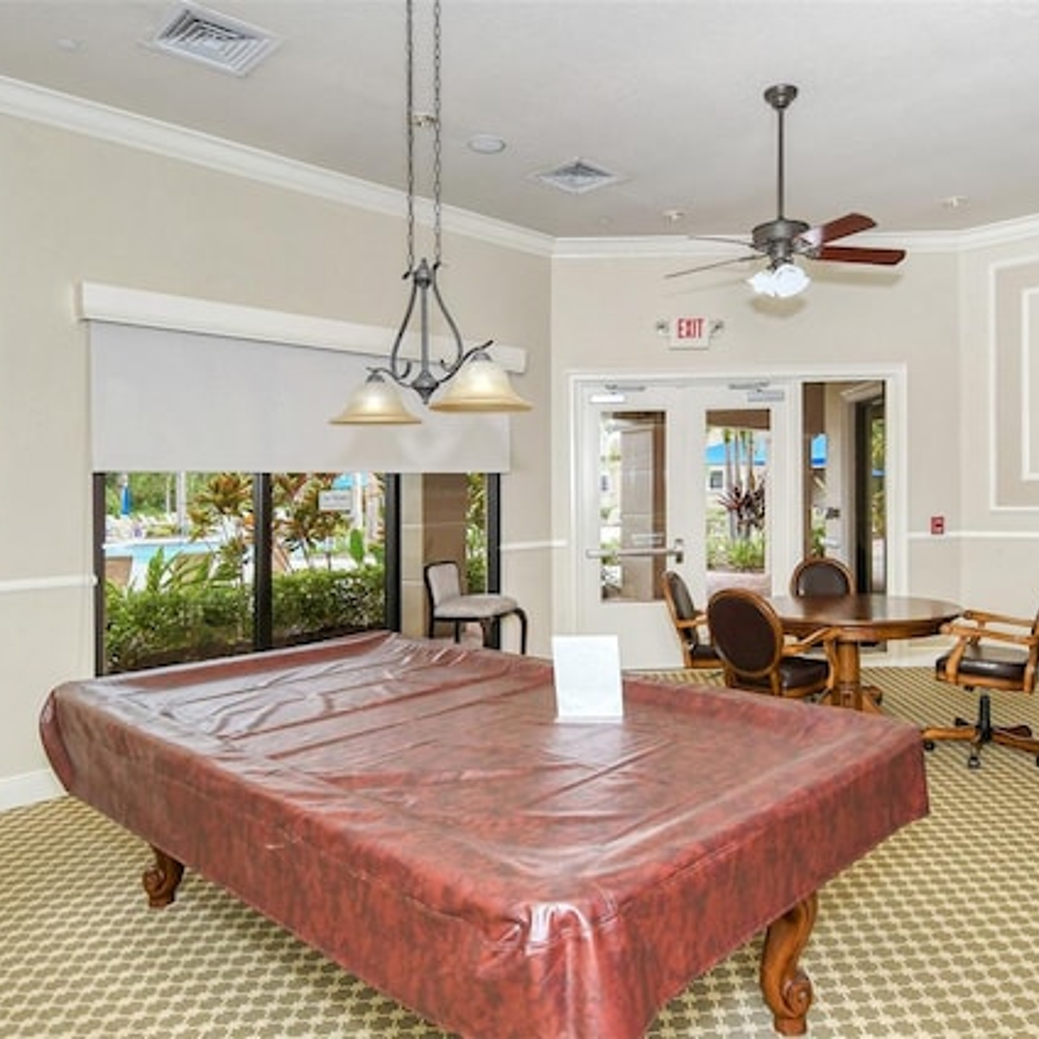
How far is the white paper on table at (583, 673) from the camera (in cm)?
242.2
